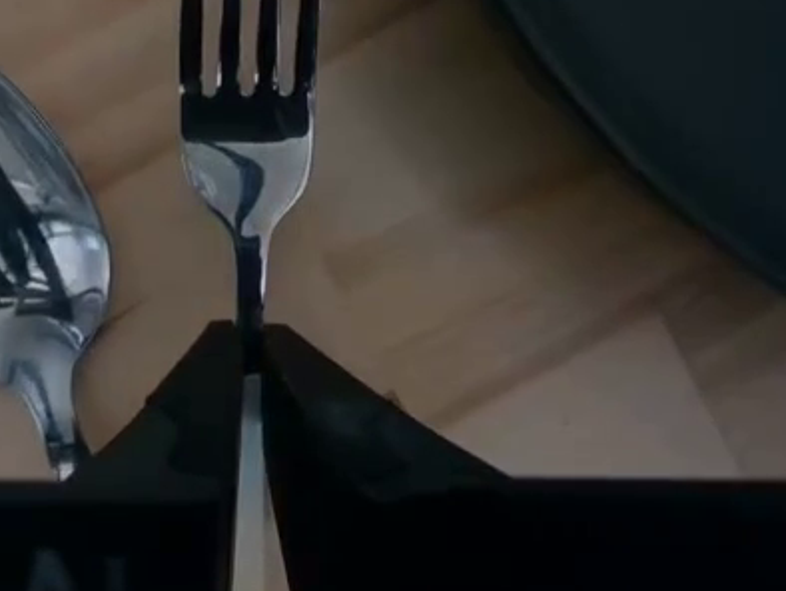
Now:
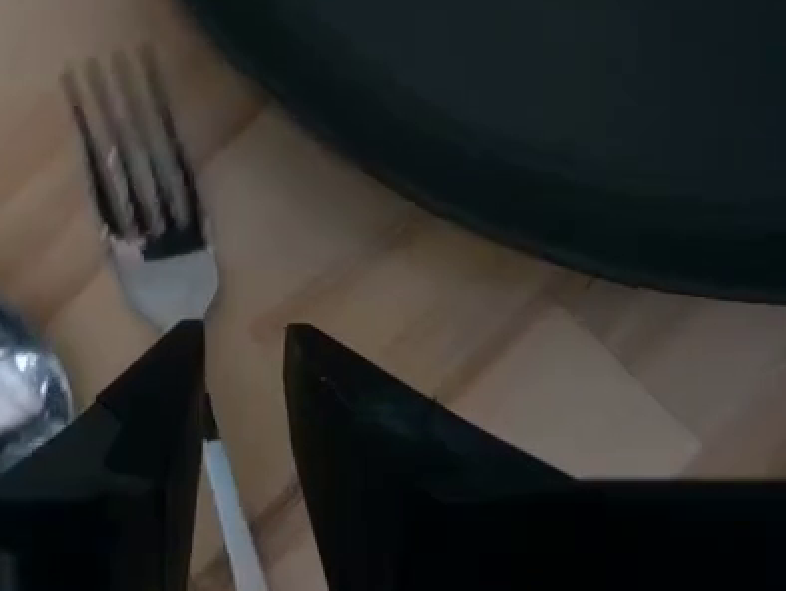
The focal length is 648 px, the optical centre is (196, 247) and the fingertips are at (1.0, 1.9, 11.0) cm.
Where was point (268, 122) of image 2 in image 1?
[437, 18]
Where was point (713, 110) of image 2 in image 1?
out of view
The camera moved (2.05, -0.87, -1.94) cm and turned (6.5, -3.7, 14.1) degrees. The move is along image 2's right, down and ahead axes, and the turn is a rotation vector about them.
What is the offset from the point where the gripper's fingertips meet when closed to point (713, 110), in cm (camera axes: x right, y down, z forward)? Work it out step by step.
Match in image 1: out of view, so can't triangulate
Depth by eye ≈ 12.1 cm
Right of the camera ≈ 9.8 cm
Down from the camera ≈ -2.6 cm
Offset = (right, down, depth) - fingertips = (9.8, -2.6, 12.1) - (1.0, 1.9, 11.0) = (8.8, -4.5, 1.1) cm
If I closed now, would that point be between the fingertips? no
